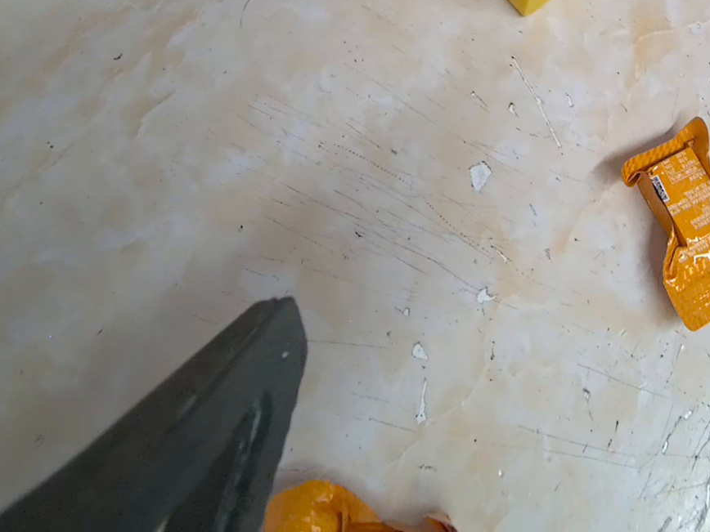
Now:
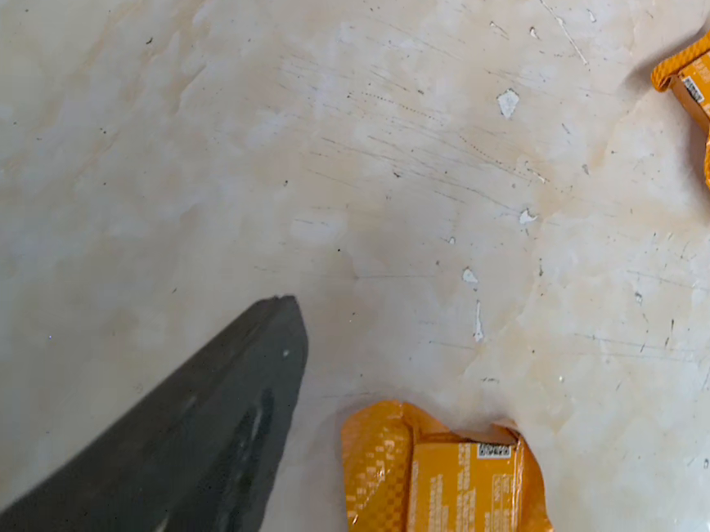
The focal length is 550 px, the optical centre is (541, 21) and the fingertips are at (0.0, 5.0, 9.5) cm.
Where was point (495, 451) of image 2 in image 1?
out of view
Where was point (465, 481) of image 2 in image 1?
out of view
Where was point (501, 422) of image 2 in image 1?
[434, 516]
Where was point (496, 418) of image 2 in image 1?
[430, 511]
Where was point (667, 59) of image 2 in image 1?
[638, 155]
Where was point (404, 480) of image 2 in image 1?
out of view
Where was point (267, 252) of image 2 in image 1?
[209, 301]
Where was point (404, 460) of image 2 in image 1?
out of view
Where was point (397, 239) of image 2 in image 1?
[350, 303]
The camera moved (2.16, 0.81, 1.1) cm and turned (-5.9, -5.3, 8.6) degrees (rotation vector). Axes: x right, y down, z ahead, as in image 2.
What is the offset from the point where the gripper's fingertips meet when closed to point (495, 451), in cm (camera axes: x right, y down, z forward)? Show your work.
In image 1: out of view, so can't triangulate
Depth by eye ≈ 21.1 cm
Right of the camera ≈ -1.8 cm
Down from the camera ≈ 15.5 cm
Offset = (right, down, depth) - fingertips = (-1.8, 15.5, 21.1) - (0.0, 5.0, 9.5) = (-1.8, 10.5, 11.6) cm
Would closing now pinch that exact spot? no
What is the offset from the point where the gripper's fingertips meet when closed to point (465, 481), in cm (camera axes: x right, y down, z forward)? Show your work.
In image 1: out of view, so can't triangulate
Depth by eye ≈ 20.6 cm
Right of the camera ≈ -2.9 cm
Down from the camera ≈ 16.2 cm
Offset = (right, down, depth) - fingertips = (-2.9, 16.2, 20.6) - (0.0, 5.0, 9.5) = (-2.9, 11.2, 11.1) cm
Would closing now pinch that exact spot? no
